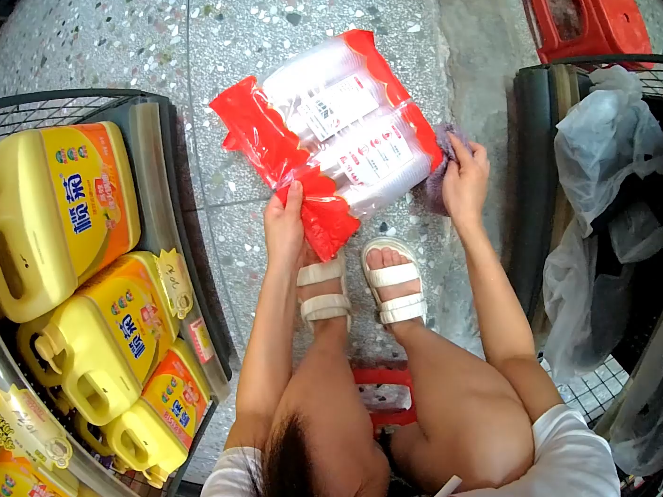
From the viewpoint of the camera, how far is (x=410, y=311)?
52.9 cm

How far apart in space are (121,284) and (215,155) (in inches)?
12.03

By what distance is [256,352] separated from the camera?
0.354 meters

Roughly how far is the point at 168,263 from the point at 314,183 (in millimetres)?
269

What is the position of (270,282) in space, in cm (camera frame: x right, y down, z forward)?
(-8.1, 4.5, 37.5)

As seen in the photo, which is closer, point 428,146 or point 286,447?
point 286,447

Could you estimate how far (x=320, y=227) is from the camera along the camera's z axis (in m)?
0.413

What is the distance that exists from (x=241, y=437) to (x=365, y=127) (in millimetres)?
437

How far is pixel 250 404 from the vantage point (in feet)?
1.059

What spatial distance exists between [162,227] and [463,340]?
0.758 meters

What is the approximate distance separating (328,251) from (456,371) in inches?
9.55

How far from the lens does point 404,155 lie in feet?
1.259

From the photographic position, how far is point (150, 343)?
1.186 feet

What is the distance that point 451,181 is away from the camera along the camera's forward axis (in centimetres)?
37.1

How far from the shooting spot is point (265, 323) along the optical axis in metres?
0.361

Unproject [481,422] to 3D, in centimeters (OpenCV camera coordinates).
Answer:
(13.6, 15.9, 20.3)

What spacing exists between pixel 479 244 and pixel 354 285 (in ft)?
1.008

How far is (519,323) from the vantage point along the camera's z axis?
321mm

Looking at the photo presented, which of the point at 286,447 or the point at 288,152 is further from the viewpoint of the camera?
the point at 288,152

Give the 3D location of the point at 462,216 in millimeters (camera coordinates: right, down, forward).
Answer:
(179, -45, 366)
